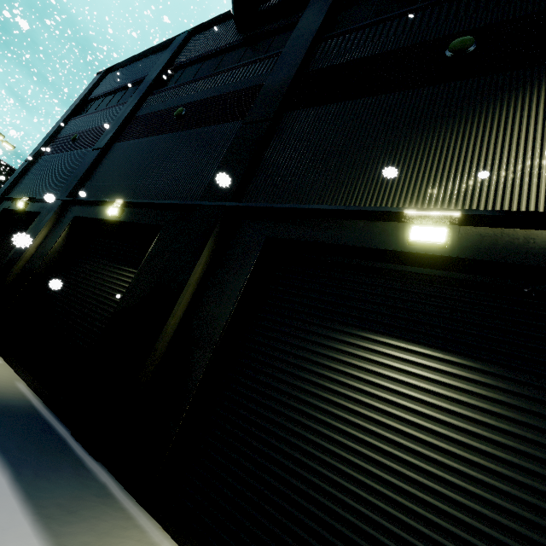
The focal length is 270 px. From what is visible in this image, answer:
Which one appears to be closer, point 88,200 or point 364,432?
point 364,432

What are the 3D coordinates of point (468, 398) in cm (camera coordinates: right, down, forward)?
(221, 142, 308)

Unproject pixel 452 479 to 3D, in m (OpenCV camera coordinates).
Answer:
(1.88, 2.15, 2.85)

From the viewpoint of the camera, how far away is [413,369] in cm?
344

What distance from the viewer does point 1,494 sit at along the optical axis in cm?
292

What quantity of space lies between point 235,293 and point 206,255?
110 centimetres

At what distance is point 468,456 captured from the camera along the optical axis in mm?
2875

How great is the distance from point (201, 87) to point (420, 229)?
961 centimetres

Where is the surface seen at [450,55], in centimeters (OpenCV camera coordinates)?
(328, -404, 505)

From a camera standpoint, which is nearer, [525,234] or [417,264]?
[525,234]

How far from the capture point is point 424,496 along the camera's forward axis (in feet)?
9.46

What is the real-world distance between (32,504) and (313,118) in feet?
25.0

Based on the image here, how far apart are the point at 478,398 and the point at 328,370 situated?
172 centimetres

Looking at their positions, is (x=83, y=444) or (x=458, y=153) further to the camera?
(x=83, y=444)

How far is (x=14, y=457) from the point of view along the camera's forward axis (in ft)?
11.6

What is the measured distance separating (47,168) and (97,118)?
3.52 meters

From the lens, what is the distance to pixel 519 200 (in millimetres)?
3480

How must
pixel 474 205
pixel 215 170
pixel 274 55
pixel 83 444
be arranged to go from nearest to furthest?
1. pixel 474 205
2. pixel 83 444
3. pixel 215 170
4. pixel 274 55

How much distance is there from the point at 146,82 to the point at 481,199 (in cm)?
1412

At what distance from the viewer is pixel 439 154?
14.1 feet

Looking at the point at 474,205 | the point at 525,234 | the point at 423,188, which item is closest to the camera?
the point at 525,234

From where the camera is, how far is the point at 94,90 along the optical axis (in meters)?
16.9

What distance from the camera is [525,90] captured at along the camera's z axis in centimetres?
415
